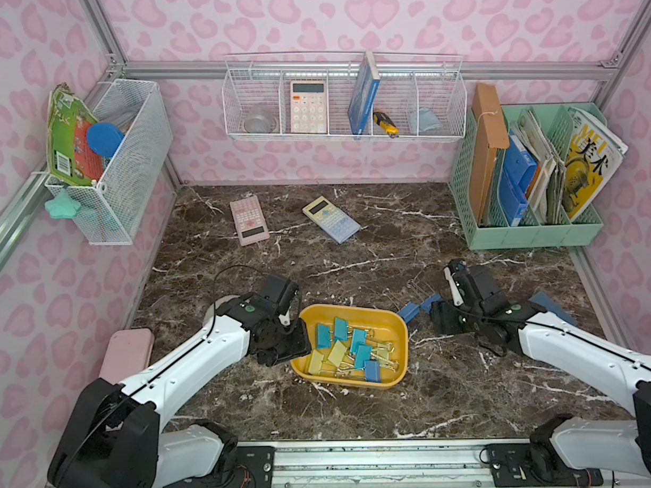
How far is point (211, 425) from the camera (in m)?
0.680
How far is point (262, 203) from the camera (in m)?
1.182
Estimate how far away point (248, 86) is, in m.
0.982
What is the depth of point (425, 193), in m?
1.209
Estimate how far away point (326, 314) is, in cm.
92.1
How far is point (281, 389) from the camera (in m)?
0.847
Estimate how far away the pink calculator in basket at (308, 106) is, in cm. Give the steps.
Endpoints: (308, 79), (308, 133)
True size ≈ 13.0 cm
Apparent size = 133 - 79 = 54 px
Focal length ≈ 400 px
Depth = focal length · true size / apparent size = 400 · 13.0 / 54 = 96.3 cm
